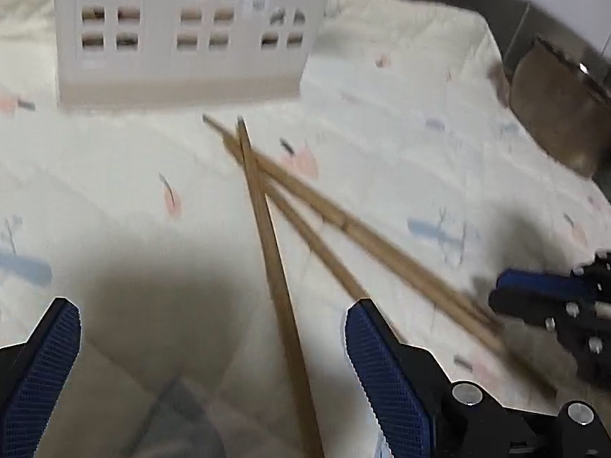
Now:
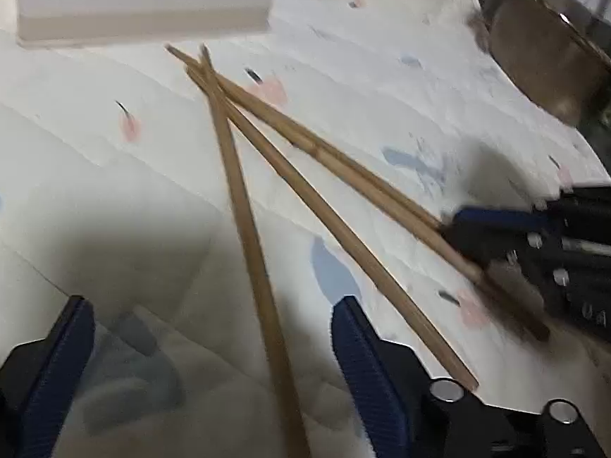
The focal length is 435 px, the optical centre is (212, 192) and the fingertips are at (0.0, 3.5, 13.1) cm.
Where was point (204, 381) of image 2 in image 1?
[243, 444]
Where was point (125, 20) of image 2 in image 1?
[164, 88]
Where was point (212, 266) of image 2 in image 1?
[249, 338]
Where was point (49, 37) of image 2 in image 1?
[89, 102]
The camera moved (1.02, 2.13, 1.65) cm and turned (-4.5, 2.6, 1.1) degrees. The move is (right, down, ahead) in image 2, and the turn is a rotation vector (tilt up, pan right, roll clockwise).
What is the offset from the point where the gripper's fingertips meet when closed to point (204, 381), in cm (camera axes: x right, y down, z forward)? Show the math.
Match in image 1: (243, 444)
Lens distortion: too large to triangulate
Depth by eye ~ 14.5 cm
Right of the camera ~ -0.3 cm
Down from the camera ~ 6.7 cm
Offset = (right, down, depth) - fingertips = (-0.3, 6.7, 14.5) - (0.0, 3.5, 13.1) = (-0.3, 3.2, 1.4) cm
Between the fingers? no
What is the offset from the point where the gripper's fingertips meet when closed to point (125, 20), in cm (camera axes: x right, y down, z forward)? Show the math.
Match in image 1: (164, 88)
Lens distortion: too large to triangulate
Depth by eye ~ 26.9 cm
Right of the camera ~ -5.8 cm
Down from the camera ~ -11.5 cm
Offset = (right, down, depth) - fingertips = (-5.8, -11.5, 26.9) - (0.0, 3.5, 13.1) = (-5.8, -15.0, 13.8) cm
Between the fingers? no
